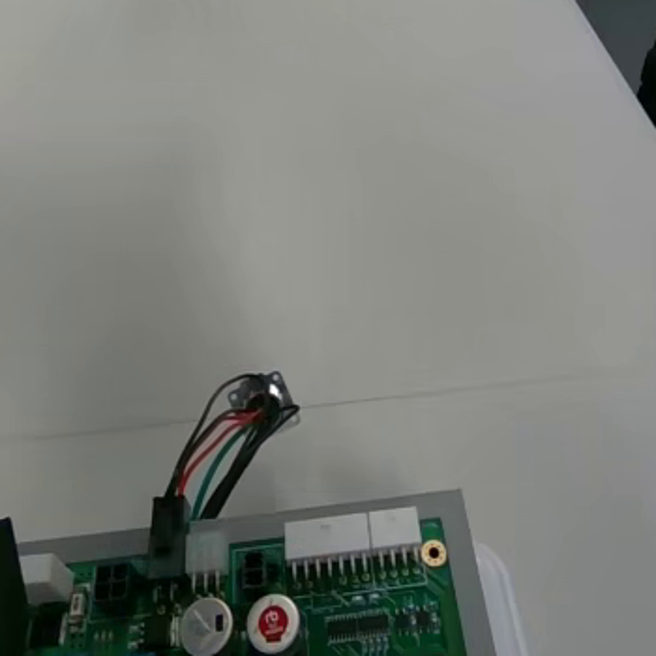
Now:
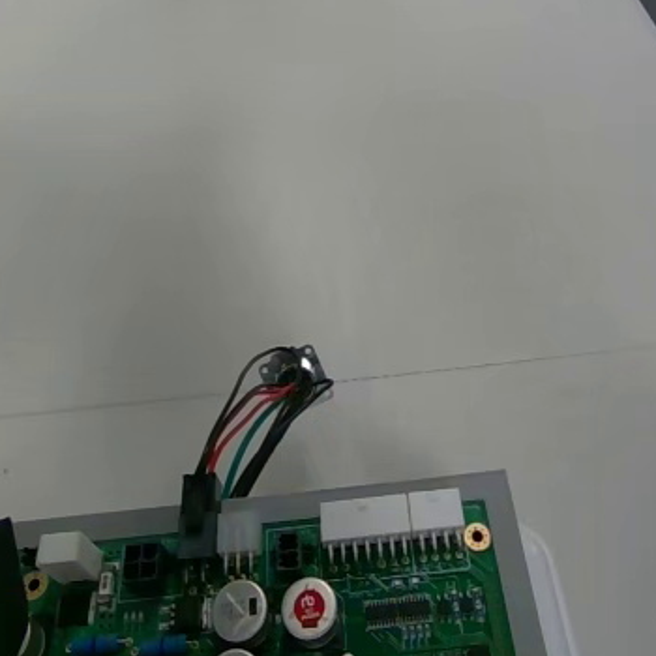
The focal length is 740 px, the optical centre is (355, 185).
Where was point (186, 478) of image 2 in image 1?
[156, 501]
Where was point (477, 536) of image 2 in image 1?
[433, 553]
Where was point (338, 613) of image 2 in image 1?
[301, 628]
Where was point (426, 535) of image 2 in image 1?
[385, 552]
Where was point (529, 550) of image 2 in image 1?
[489, 569]
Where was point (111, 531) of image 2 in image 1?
[82, 553]
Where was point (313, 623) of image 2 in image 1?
[277, 637]
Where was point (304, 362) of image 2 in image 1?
[272, 389]
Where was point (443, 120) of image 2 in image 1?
[409, 152]
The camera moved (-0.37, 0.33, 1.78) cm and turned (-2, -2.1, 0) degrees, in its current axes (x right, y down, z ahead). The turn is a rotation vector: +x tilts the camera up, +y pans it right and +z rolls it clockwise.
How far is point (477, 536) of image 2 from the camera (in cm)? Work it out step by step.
Same point in image 1: (433, 553)
Lens distortion: small
Without the rotation = (433, 553) rotated by (2, 2.1, 0) degrees = (459, 523)
Disparity in x = 459 − 477 = -18 px
Pixels from centre = 459 − 355 = 104 px
Depth = (focal length × move right − pixels from centre × move ahead) ÷ disparity = (740 × (-0.37) − 104 × 1.78) ÷ (-18) = (-273.8 − 185.12) ÷ (-18) = -458.92 ÷ (-18) = 25.5 cm
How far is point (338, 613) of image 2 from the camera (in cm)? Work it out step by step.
Same point in image 1: (301, 628)
Lens distortion: small
Without the rotation = (301, 628) rotated by (2, 2.1, 0) degrees = (329, 593)
Disparity in y = 593 − 613 = -20 px
Pixels from centre = 593 − 185 = 408 px
Depth = (focal length × move down − pixels from centre × move ahead) ÷ disparity = (740 × 0.33 − 408 × 1.78) ÷ (-20) = (244.2 − 726.24) ÷ (-20) = -482.04 ÷ (-20) = 24.1 cm
